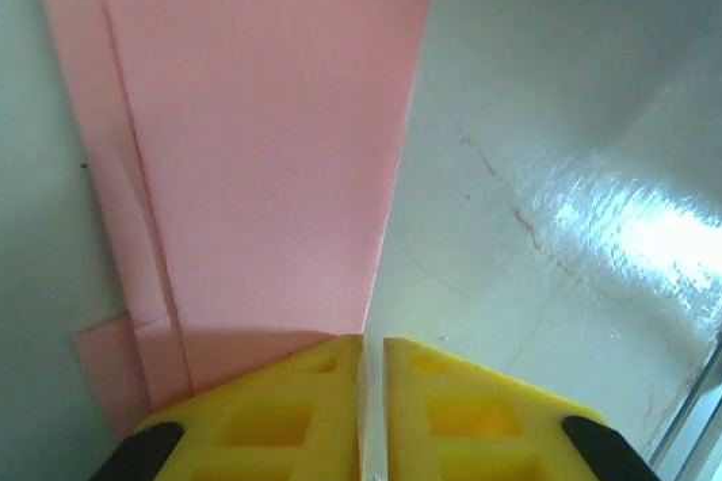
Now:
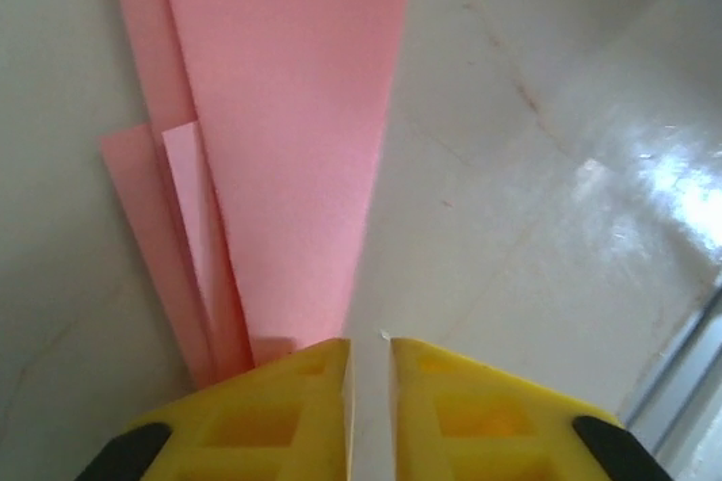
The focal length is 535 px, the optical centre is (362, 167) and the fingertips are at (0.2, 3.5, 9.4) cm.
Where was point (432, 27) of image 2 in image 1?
[430, 167]
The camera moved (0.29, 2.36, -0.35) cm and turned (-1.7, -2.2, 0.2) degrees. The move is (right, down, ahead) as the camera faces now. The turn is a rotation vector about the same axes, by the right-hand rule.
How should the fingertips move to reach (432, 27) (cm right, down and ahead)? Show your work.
Match in image 1: (430, 167)
Lens distortion: small
Corrected for the turn = (430, 167) rotated by (1.7, 2.2, -0.2) degrees = (451, 151)
Shift in y = 151 - 27 = 124 px
Pixels from centre = 151 - 167 = -16 px
Depth = (focal length * move down - pixels from centre * move ahead) / shift = (535 * 2.36 - (-16) * (-0.35)) / 124 = (1262.6 - 5.6) / 124 = 1257 / 124 = 10.1 cm
Right of the camera = (x - centre x) * depth / focal length = (432 - 362) * 10.1 / 535 = 1.3 cm
Down from the camera = (y - centre y) * depth / focal length = (27 - 167) * 10.1 / 535 = -2.6 cm
Offset = (right, down, depth) - fingertips = (1.3, -2.6, 10.1) - (0.2, 3.5, 9.4) = (1.1, -6.1, 0.7) cm
Is that point where the fingertips would close? no
